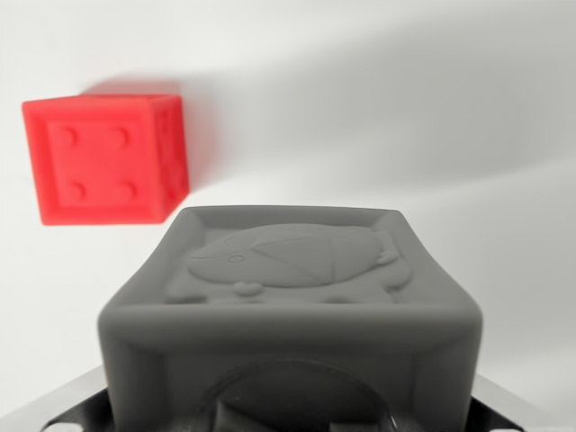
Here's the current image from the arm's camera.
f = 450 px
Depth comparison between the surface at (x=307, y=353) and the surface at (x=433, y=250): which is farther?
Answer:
The surface at (x=433, y=250)
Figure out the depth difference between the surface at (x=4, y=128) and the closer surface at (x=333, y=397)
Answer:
6.7 inches
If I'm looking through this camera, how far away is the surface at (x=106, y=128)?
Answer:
7.6 inches
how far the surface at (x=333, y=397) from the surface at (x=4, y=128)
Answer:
9.7 inches
